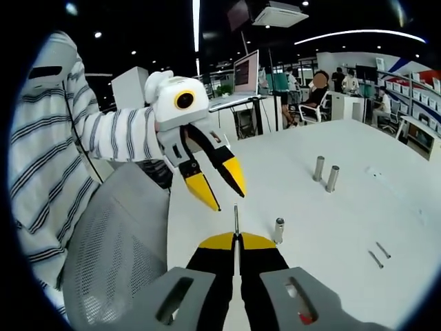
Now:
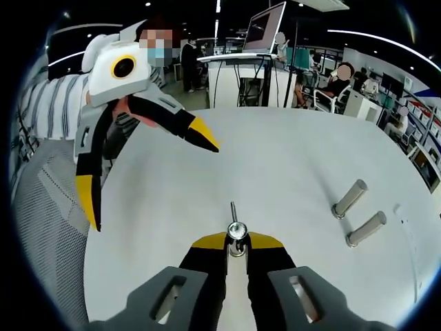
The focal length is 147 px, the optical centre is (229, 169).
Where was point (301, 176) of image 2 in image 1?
[292, 168]
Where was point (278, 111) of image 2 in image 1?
[272, 135]
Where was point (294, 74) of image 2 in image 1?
[278, 97]
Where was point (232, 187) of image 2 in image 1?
[256, 181]
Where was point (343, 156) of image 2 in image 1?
[319, 151]
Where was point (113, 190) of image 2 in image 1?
[182, 200]
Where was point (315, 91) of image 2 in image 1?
[300, 106]
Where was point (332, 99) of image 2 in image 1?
[316, 109]
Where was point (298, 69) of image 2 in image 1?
[280, 92]
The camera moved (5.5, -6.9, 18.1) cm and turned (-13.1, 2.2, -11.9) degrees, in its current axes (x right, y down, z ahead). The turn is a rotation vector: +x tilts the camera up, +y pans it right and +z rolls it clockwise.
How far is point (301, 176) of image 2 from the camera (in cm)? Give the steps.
Same point in image 1: (292, 168)
Lens distortion: too large to triangulate
Depth by eye: about 22.0 cm
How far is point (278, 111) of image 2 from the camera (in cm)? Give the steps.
Same point in image 1: (272, 135)
Lens distortion: too large to triangulate
Depth by eye: about 41.8 cm
